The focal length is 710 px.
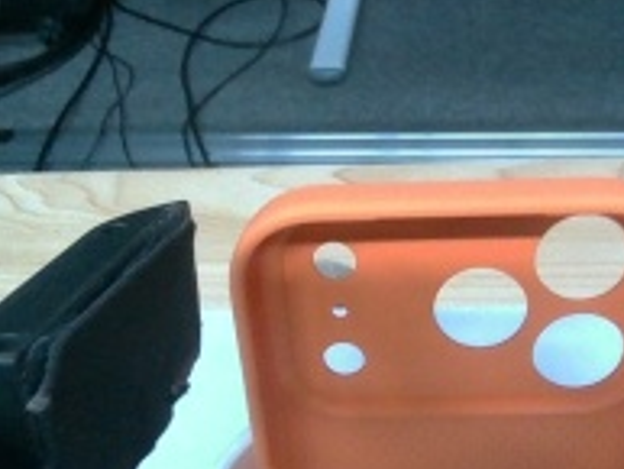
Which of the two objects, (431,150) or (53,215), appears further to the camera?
(431,150)

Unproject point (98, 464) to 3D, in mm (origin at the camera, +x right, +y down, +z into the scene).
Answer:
(-21, 23, 75)

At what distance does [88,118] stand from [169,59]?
8.27 inches

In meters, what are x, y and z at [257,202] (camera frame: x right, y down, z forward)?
(-0.024, -0.016, 0.343)

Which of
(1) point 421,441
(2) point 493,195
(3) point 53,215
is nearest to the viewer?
(2) point 493,195

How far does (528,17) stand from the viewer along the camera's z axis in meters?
1.43

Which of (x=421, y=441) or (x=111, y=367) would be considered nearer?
(x=111, y=367)

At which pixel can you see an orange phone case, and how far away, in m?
(467, 460), 0.134 m

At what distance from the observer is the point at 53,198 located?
37.0cm

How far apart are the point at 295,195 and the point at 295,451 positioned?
2.06 inches

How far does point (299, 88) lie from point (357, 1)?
10.73 inches

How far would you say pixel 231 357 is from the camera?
10.52 inches

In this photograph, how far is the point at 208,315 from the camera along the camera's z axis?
28.5cm

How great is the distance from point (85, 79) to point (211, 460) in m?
1.41

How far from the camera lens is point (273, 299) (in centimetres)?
12.5

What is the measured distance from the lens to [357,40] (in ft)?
4.82

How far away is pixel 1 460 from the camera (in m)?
0.07

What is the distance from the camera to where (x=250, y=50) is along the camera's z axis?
150.0 centimetres
